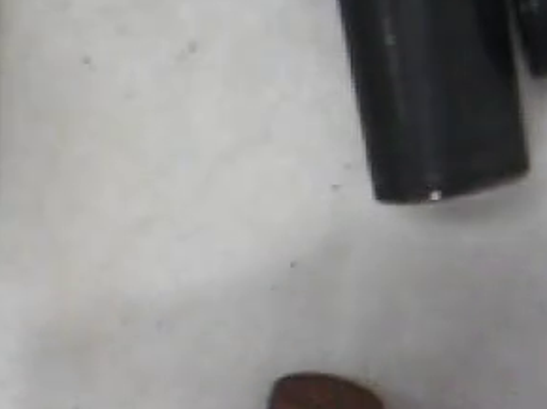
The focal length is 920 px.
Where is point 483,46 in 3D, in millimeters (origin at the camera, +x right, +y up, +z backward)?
(20, 15, -88)

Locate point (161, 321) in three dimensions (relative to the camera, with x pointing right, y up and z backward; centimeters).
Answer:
(-1.4, -1.4, -11.4)

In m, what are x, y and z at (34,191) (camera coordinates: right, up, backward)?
(-0.029, 0.002, -0.114)

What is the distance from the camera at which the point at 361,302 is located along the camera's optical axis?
11.0cm

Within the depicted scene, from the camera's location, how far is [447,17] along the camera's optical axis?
88 millimetres

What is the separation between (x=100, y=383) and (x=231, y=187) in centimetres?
3.0

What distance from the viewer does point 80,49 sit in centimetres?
11.1

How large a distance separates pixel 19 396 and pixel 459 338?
56mm

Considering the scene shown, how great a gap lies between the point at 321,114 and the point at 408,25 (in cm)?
2.1

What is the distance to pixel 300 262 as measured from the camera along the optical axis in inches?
4.36

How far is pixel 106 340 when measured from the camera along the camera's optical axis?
4.56 inches

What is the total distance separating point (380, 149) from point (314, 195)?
1.4 centimetres

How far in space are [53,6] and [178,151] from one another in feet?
0.072

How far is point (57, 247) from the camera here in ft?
0.377

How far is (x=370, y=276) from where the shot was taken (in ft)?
0.360

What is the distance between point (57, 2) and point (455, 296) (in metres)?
0.058

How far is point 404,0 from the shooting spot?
0.295ft

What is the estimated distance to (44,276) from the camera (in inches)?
4.56
